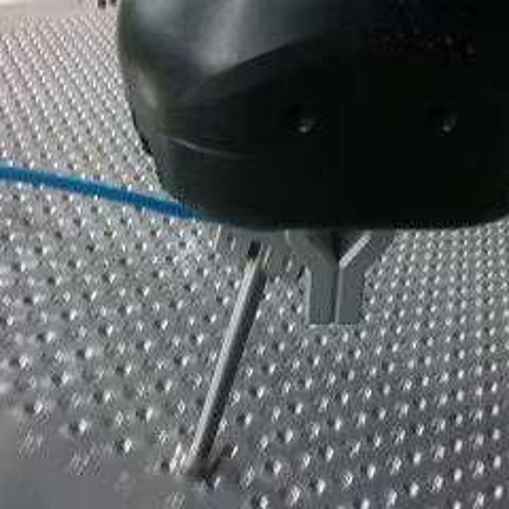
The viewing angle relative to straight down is 59°.
